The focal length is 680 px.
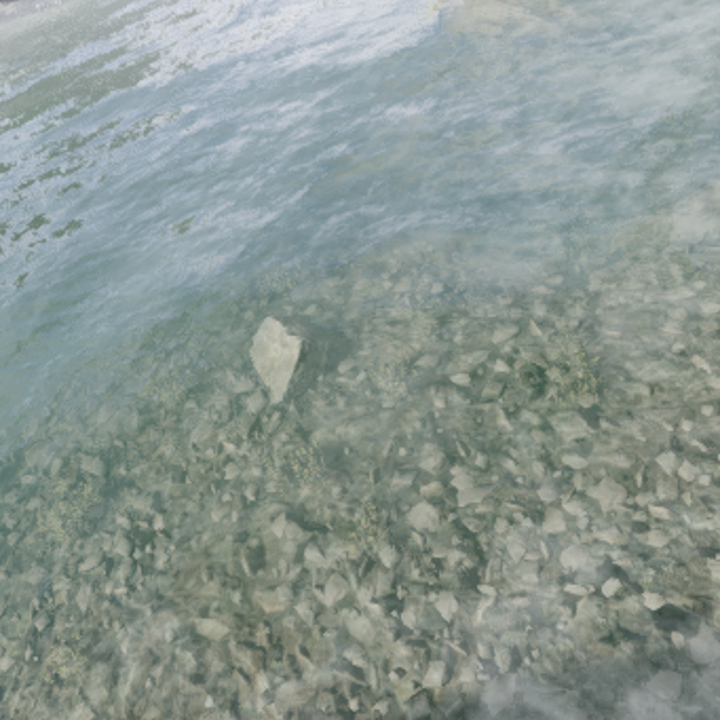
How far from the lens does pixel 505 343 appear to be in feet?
16.3

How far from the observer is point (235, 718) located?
3586 millimetres

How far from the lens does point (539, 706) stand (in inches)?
126

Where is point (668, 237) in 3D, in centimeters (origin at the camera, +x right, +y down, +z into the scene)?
(255, -103, 589)

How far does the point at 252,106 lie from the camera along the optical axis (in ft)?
35.9

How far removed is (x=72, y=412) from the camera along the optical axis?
19.8ft

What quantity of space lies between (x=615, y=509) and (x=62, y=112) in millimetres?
14157

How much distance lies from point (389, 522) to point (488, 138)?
6.18 meters

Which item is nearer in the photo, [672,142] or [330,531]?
[330,531]

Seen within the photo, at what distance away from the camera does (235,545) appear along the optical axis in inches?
173

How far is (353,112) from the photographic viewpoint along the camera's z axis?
9.74 meters

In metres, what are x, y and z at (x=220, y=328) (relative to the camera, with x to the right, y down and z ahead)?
(-1.33, -0.30, 6.25)

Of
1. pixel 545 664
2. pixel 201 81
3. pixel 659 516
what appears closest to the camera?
pixel 545 664

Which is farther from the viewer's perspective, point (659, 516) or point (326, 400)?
point (326, 400)

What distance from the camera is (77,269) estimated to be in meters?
8.21

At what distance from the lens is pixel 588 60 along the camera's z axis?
809cm

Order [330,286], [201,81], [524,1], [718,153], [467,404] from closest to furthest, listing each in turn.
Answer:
[467,404] < [330,286] < [718,153] < [524,1] < [201,81]

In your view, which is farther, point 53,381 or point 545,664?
point 53,381

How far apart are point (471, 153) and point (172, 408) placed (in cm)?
529

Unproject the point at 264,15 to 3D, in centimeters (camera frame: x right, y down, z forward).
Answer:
(-206, -728, 1406)

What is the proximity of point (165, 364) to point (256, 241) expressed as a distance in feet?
6.41

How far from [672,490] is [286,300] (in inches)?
143

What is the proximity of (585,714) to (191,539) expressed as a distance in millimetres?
2630
